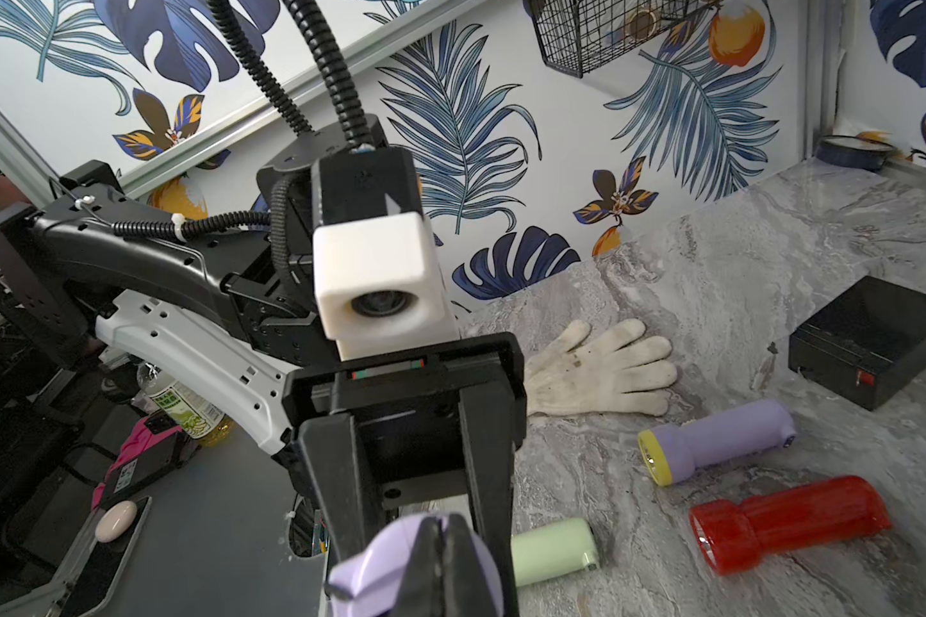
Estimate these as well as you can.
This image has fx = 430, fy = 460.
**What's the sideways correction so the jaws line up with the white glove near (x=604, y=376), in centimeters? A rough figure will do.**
18 cm to the right or so.

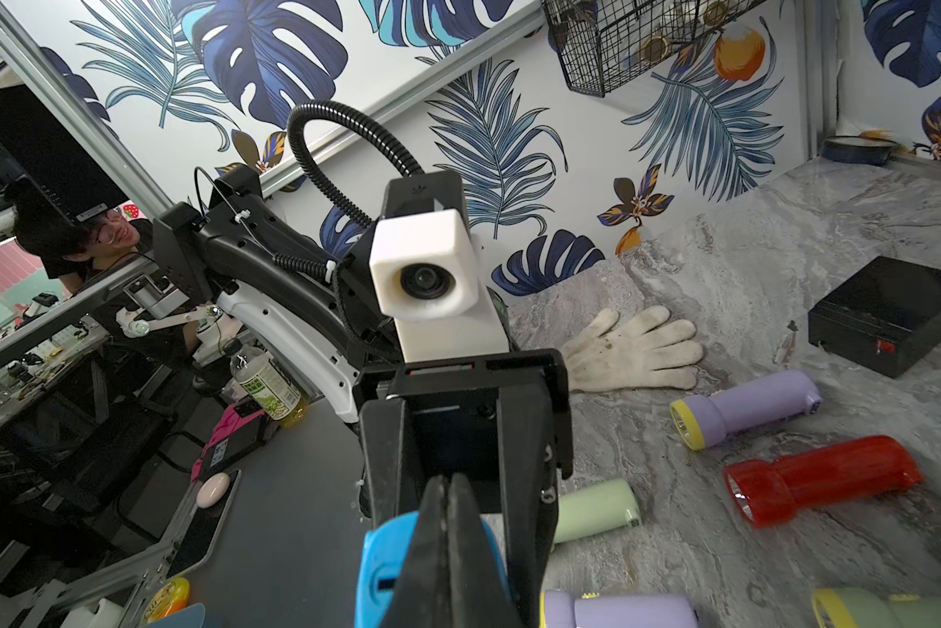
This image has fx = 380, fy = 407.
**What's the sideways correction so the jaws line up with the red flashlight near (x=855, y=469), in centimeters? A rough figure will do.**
31 cm to the right or so.

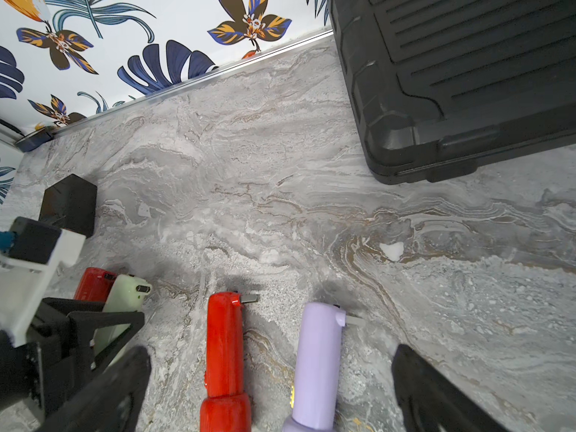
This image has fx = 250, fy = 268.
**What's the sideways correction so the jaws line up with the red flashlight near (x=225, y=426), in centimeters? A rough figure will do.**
4 cm to the left or so.

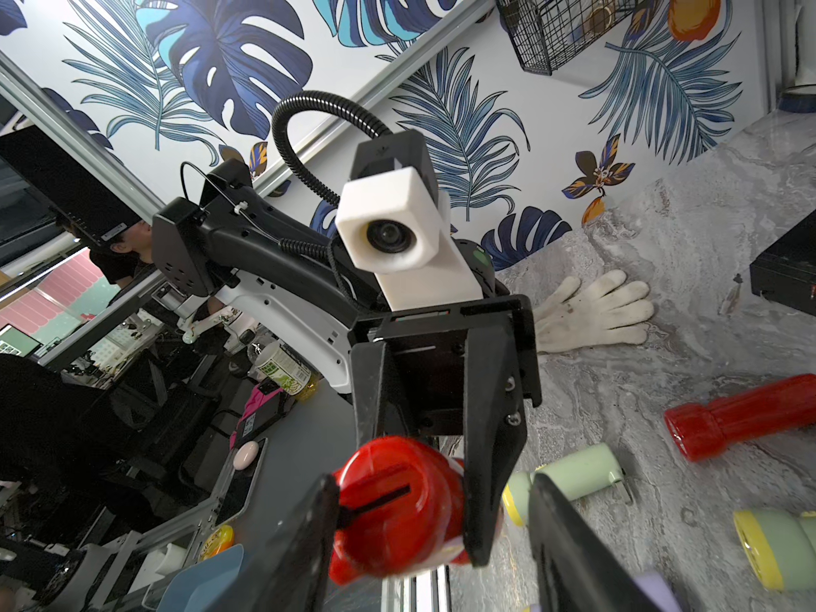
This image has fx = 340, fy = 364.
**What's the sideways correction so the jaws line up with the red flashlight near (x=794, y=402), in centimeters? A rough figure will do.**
30 cm to the right or so.

